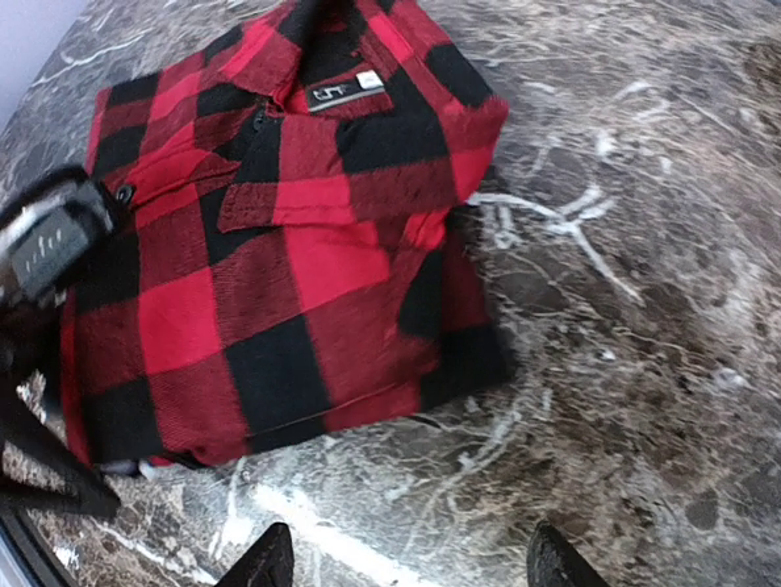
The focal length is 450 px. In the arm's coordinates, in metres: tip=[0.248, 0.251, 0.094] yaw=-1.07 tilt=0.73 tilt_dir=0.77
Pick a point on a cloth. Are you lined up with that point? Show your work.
Cloth: at (284, 296)
Going straight down, the gripper lands at: (460, 494)
Error right in the picture ≈ -0.066 m
Error up in the picture ≈ 0.079 m
Picture right, in the arm's axes = (cos(yaw), sin(yaw)) = (cos(-1.07), sin(-1.07)) = (0.480, -0.877)
Picture up, in the arm's axes = (-sin(yaw), cos(yaw)) = (0.877, 0.480)
Move = error right × picture right + error up × picture up = -0.066 × (0.480, -0.877) + 0.079 × (0.877, 0.480) = (0.038, 0.096) m
New position = tip + move = (0.248, 0.251) + (0.038, 0.096) = (0.286, 0.347) m
Distance to move = √(0.038² + 0.096²) = 0.103 m
Lined up (within 0.02 m)? 0.103 ≥ 0.02, so no
